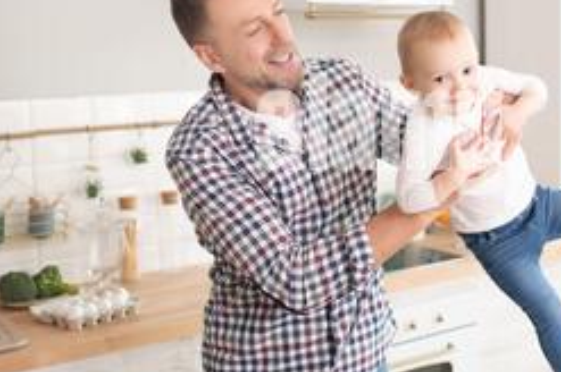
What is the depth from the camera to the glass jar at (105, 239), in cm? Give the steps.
Opposite edges: (103, 199), (96, 279)
True span across the line of sight: about 22.1 cm
Span in the image = sqrt((103 - 96)^2 + (279 - 199)^2) = 80 px
Focal length: about 1020 px
Depth = focal length * true span / span in the image = 1020 * 22.1 / 80 = 281.8 cm
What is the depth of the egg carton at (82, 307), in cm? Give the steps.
Opposite edges: (35, 319), (135, 298)
True span across the line of sight: about 23.6 cm
Span in the image = sqrt((135 - 35)^2 + (319 - 298)^2) = 102 px
Depth = focal length * true span / span in the image = 1020 * 23.6 / 102 = 236.0 cm
